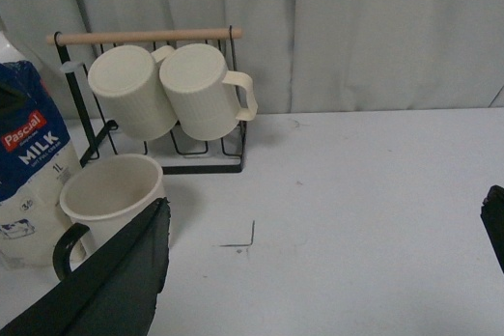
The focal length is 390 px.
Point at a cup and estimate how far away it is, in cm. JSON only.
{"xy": [198, 82], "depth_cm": 41.9}
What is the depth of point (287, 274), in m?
0.38
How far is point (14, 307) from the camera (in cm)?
35.9
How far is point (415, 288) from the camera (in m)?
0.36
